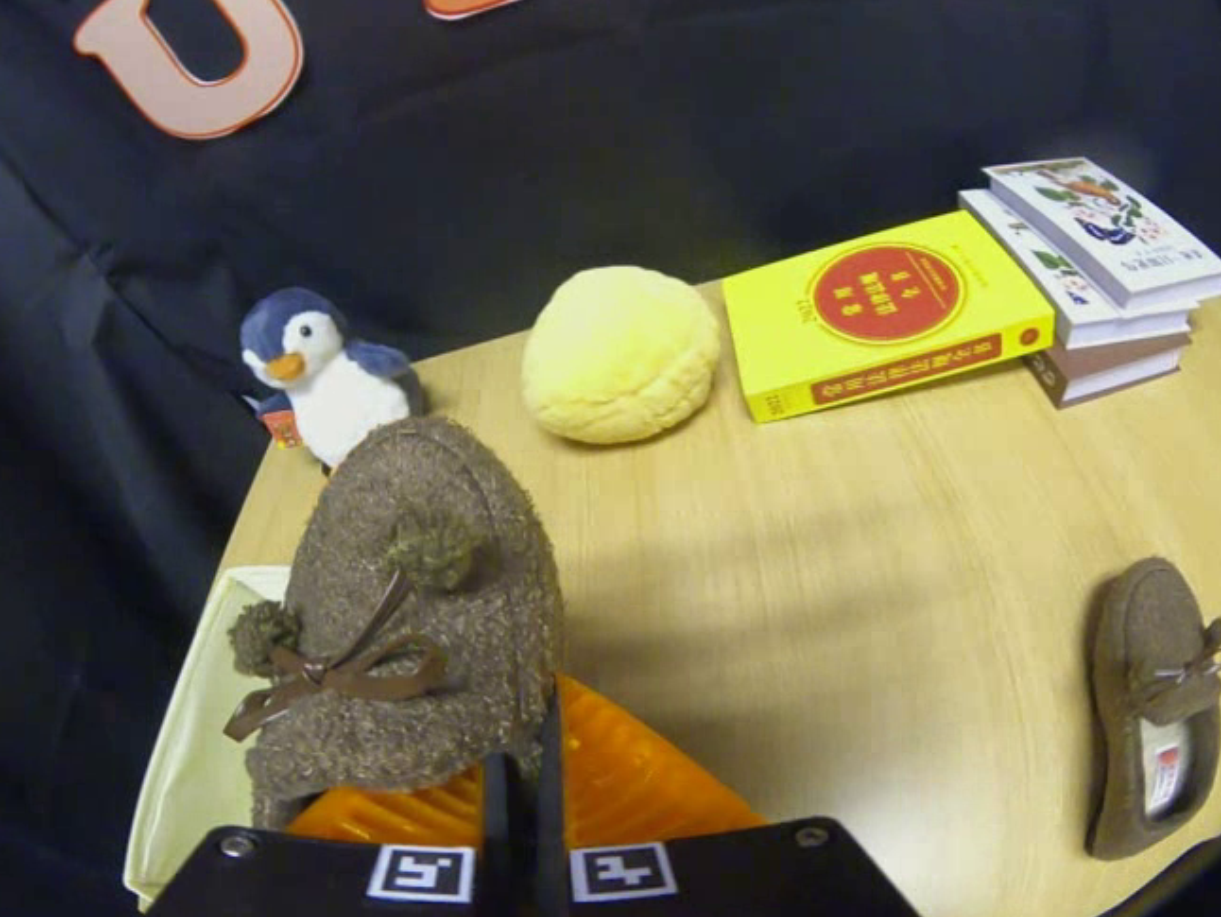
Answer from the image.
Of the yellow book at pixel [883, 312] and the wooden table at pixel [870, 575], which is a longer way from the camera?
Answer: the yellow book
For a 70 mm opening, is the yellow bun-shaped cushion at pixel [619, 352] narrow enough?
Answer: no
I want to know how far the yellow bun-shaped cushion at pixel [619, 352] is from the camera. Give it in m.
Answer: Somewhere near 0.467 m.
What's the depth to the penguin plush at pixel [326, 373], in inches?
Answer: Estimated at 22.5 in.
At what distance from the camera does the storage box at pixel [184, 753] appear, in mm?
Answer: About 276 mm from the camera.
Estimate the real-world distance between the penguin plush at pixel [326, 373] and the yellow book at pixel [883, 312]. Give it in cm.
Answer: It's about 50.6 cm.
